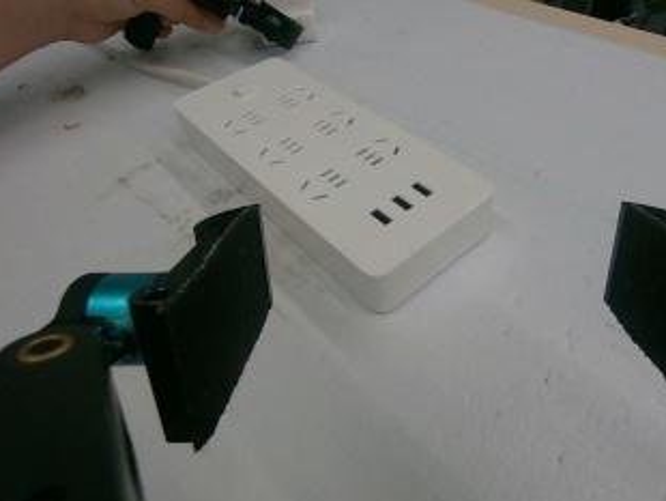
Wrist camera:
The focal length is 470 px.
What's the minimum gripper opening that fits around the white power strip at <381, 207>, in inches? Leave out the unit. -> 3.5
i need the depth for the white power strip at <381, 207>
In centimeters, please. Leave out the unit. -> 23.4
